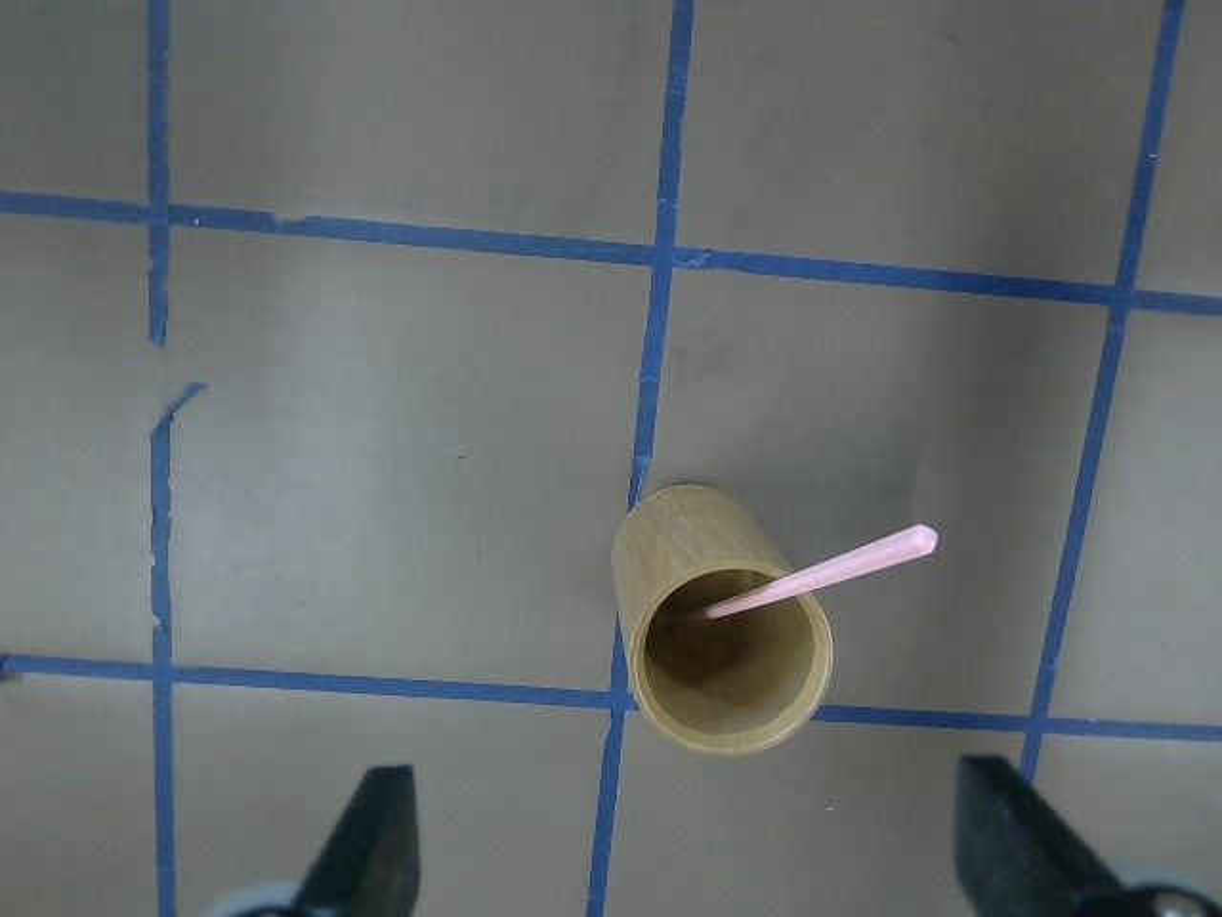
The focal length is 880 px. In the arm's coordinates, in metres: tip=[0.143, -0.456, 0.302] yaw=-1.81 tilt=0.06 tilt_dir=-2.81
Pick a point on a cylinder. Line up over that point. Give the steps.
Cylinder: at (728, 686)
Where the gripper would land: (620, 487)
Offset right in the image ≈ 0.045 m
Offset up in the image ≈ -0.079 m
Image right, in the arm's axes = (cos(yaw), sin(yaw)) = (cos(-1.81), sin(-1.81)) = (-0.237, -0.972)
Image up, in the arm's axes = (-sin(yaw), cos(yaw)) = (0.972, -0.237)
Move = offset right × image right + offset up × image up = 0.045 × (-0.237, -0.972) + (-0.079) × (0.972, -0.237) = (-0.087, -0.025) m
Goal = tip + move = (0.143, -0.456) + (-0.087, -0.025) = (0.056, -0.481) m
Length of the move = √((-0.087)² + (-0.025)²) = 0.091 m
Already lined up (within 0.02 m)? 0.091 ≥ 0.02, so no
